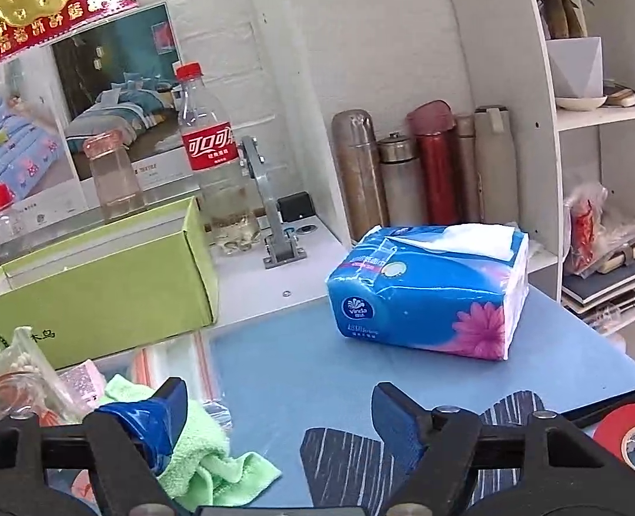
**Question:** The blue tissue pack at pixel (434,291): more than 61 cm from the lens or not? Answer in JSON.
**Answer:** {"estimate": false}

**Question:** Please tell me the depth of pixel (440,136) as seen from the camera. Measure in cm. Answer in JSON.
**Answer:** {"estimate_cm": 65.1}

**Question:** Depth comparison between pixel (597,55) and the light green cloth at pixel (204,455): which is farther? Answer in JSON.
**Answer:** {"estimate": "pixel (597,55)"}

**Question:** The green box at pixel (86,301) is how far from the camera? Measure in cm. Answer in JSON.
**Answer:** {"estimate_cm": 34.7}

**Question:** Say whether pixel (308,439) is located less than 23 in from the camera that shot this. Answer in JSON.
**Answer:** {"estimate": true}

